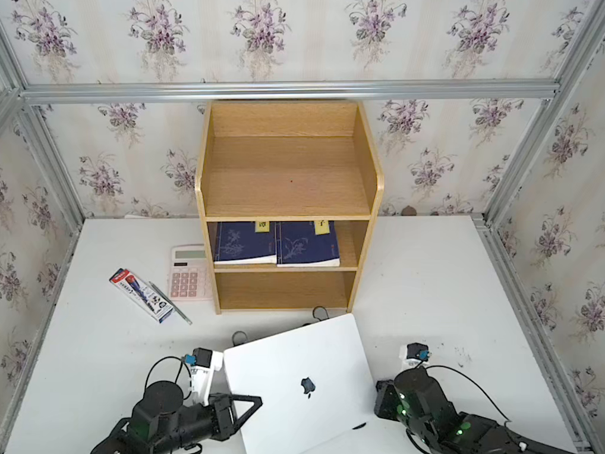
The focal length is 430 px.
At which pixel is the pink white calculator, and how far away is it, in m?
(189, 273), 1.081 m
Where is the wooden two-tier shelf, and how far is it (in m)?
(288, 200), 0.802 m
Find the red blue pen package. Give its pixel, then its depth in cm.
(150, 302), 103.0 cm
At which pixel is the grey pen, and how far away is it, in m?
(153, 286), 1.075 m
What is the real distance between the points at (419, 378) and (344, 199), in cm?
34.5
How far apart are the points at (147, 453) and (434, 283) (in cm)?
78.3
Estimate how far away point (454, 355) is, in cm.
96.9
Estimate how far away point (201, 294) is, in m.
1.048
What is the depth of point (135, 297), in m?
1.043
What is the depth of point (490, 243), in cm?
120.7
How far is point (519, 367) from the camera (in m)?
0.955
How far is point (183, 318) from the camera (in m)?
1.021
